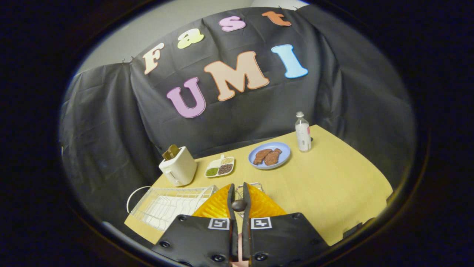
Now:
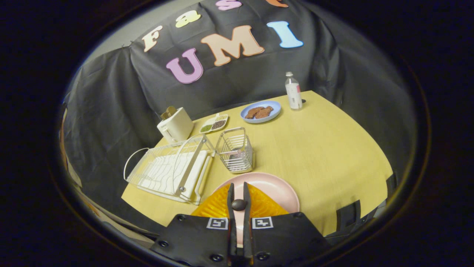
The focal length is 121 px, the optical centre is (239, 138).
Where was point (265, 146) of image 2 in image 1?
[277, 194]
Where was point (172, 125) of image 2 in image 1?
[175, 168]
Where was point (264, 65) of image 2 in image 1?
[269, 99]
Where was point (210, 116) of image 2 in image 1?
[214, 157]
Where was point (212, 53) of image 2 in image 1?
[215, 85]
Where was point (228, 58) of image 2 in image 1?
[232, 92]
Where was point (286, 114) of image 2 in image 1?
[295, 157]
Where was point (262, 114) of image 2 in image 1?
[271, 158]
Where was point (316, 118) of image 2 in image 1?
[326, 159]
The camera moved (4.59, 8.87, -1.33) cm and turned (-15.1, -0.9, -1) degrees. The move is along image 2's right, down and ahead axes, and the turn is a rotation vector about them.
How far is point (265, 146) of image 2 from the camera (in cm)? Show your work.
Match in image 1: (277, 194)
Lens distortion: too large to triangulate
Depth by eye ~ 39.0 cm
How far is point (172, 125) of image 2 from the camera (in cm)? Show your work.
Match in image 1: (175, 168)
Lens distortion: too large to triangulate
Depth by eye ~ 54.6 cm
